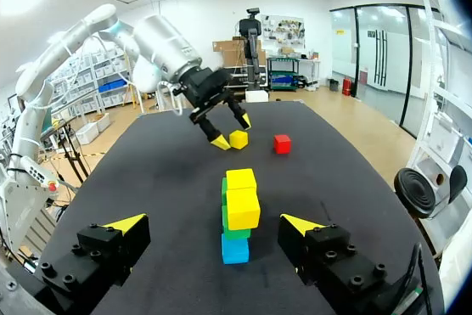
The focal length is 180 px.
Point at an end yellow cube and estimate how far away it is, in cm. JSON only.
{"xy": [238, 177], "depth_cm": 19.4}
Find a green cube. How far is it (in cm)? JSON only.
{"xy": [233, 234], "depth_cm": 18.6}
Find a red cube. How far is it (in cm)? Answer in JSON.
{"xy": [281, 141], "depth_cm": 36.8}
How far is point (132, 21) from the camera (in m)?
3.01
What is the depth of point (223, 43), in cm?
335.3
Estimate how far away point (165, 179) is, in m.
0.34
